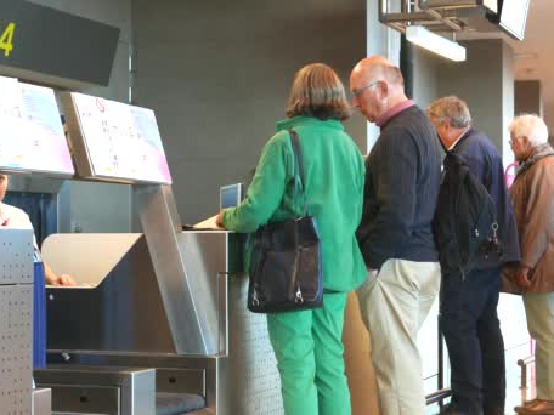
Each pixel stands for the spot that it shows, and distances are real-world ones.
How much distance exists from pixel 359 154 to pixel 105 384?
1.16 m

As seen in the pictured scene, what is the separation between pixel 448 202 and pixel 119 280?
1.61 m

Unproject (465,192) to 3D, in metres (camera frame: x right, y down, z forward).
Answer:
(0.84, -0.07, 4.71)

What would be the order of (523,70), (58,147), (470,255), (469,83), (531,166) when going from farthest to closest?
(523,70) → (469,83) → (531,166) → (470,255) → (58,147)

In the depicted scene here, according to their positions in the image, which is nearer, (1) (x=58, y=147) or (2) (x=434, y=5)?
(1) (x=58, y=147)

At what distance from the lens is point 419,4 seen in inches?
247

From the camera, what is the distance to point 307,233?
3475mm

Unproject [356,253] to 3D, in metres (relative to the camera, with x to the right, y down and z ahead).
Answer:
(0.28, 0.16, 3.71)

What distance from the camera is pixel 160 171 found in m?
3.75

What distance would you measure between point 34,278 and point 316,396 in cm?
105

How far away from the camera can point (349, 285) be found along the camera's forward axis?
11.9 feet

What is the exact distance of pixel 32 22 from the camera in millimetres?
6727

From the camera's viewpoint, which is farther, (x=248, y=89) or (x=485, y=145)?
(x=248, y=89)

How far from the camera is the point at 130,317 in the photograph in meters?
3.82

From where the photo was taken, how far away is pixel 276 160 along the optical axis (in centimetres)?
346

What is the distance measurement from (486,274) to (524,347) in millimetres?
3639

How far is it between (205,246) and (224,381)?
48cm

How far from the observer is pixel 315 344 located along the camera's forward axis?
3563 mm

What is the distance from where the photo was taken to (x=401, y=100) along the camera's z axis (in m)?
4.15

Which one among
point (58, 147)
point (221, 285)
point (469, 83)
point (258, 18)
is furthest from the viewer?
point (469, 83)

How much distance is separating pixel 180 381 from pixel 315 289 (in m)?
0.64

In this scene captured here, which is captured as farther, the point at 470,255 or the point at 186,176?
the point at 186,176

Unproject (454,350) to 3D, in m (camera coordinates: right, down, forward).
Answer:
(0.79, 0.63, 4.74)
